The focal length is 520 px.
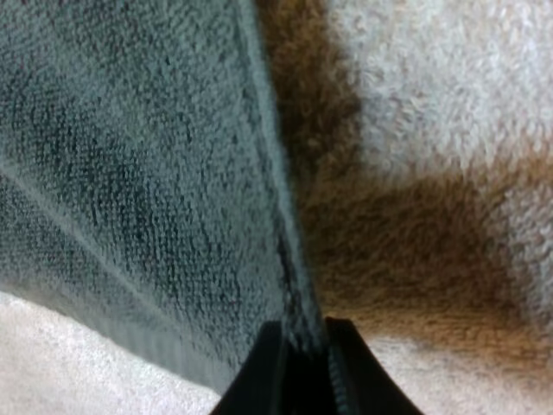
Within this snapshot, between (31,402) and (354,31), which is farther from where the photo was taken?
(31,402)

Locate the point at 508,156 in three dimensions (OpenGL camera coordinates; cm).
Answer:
(4.5, 1.2, -10.6)

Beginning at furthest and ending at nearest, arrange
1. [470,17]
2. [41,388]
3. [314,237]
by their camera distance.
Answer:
1. [41,388]
2. [314,237]
3. [470,17]

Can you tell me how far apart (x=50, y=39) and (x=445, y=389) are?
0.142 metres

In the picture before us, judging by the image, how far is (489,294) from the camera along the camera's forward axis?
0.394 ft

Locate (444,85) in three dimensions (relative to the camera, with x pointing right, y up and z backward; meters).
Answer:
(0.033, 0.026, -0.107)

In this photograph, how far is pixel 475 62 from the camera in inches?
4.03

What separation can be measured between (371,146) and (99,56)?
2.98 inches

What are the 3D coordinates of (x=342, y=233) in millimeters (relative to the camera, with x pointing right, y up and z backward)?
(15, -5, -136)

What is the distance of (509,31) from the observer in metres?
0.097

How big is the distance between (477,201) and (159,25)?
3.28 inches

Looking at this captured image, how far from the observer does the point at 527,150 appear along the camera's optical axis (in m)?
0.104

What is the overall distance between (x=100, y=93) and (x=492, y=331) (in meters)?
0.118

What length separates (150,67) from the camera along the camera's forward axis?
133 mm

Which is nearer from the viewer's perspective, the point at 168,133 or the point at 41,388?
the point at 168,133

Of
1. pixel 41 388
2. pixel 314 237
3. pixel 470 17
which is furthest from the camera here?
pixel 41 388

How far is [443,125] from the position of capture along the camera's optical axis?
0.363 feet

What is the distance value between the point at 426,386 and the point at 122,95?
4.45 inches

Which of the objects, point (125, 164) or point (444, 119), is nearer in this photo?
point (444, 119)

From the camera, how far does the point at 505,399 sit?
130 mm

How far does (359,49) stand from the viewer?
11.4 cm

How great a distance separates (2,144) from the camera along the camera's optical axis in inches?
7.04

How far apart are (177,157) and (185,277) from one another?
36mm
